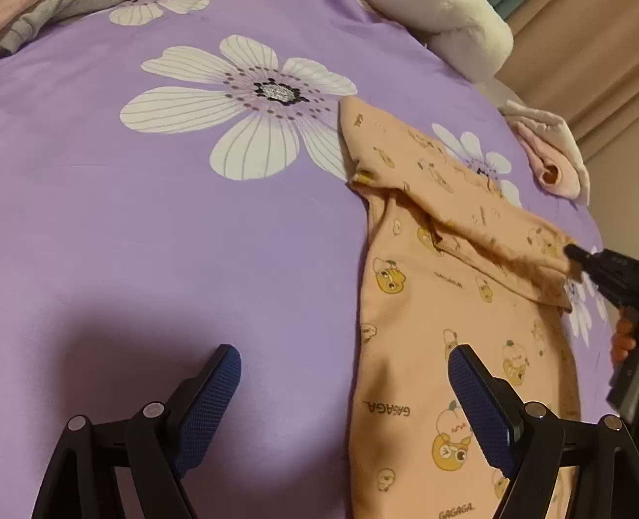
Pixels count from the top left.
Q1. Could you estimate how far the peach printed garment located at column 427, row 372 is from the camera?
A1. 16.0 cm

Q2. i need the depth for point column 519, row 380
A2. 20.6 cm

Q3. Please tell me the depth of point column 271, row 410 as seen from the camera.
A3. 11.7 cm

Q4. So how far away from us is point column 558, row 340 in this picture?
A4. 28.5 cm

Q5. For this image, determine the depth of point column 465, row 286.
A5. 22.1 cm

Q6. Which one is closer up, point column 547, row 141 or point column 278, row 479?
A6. point column 278, row 479

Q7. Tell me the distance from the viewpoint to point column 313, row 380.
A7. 13.3 cm

